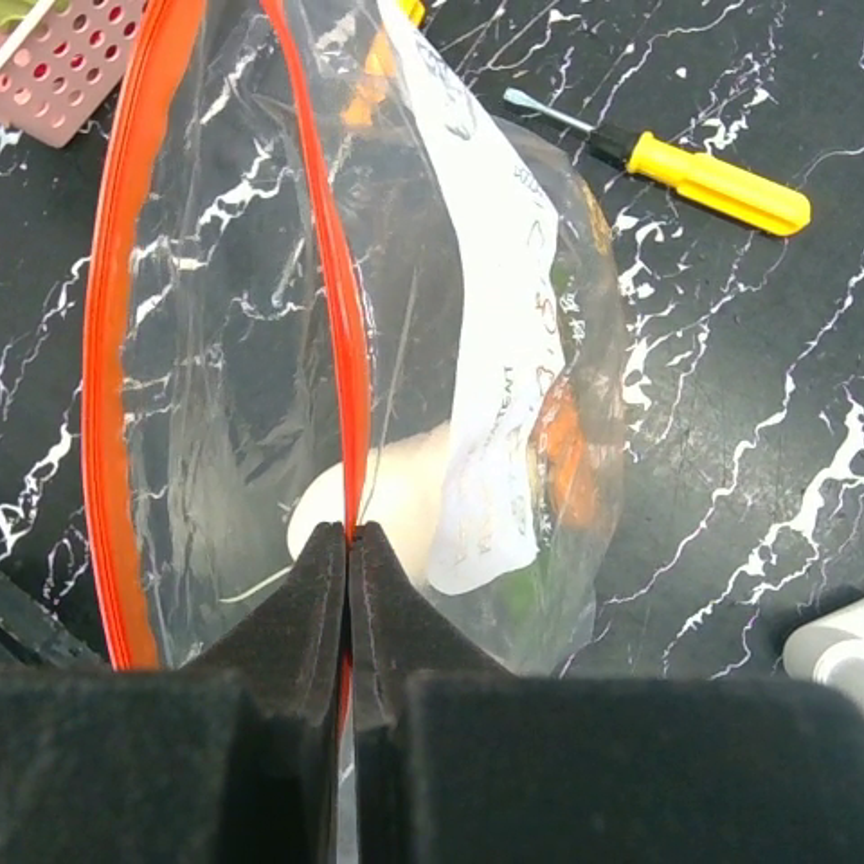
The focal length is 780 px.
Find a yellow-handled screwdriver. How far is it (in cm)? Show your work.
Pixel: (708, 180)
Edges: (504, 95), (808, 222)
Apparent size = sqrt((808 - 504)^2 + (222 - 95)^2) = 329 px
True size ≈ 15.0 cm
Distance from the camera = focal length * true size / apparent size = 780 * 15.0 / 329 = 35.6 cm
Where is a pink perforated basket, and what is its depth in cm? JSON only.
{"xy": [29, 76], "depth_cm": 36.6}
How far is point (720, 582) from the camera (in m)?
0.361
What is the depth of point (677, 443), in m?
0.365
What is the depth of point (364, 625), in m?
0.094
